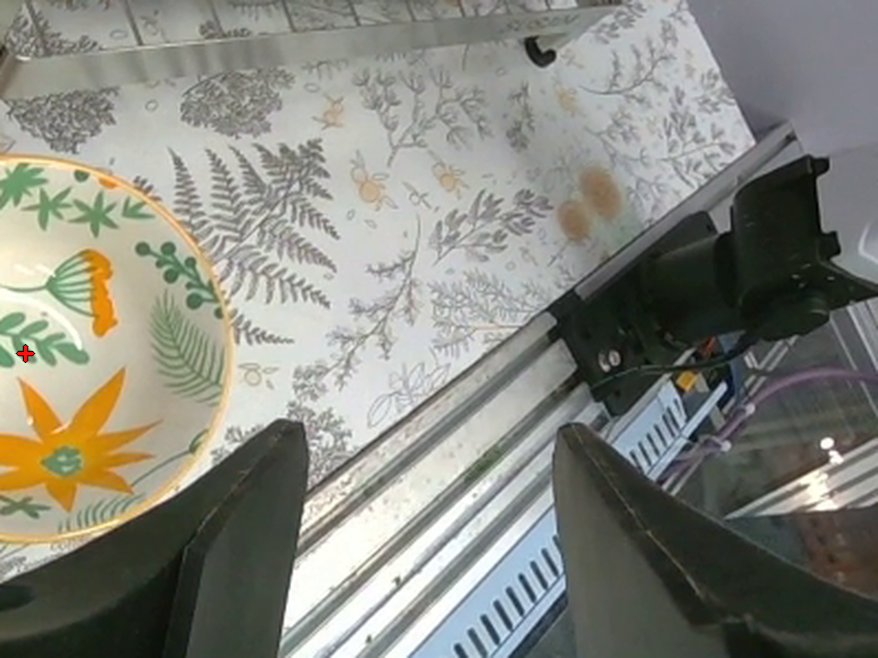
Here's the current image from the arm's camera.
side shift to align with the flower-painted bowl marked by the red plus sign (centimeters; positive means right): -14.6
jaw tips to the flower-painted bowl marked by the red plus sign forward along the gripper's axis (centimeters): 10.7
